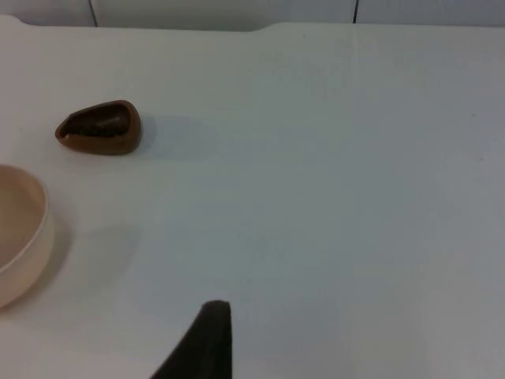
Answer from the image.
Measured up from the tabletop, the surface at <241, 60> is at 0 millimetres.
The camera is 378 millimetres above the tabletop.
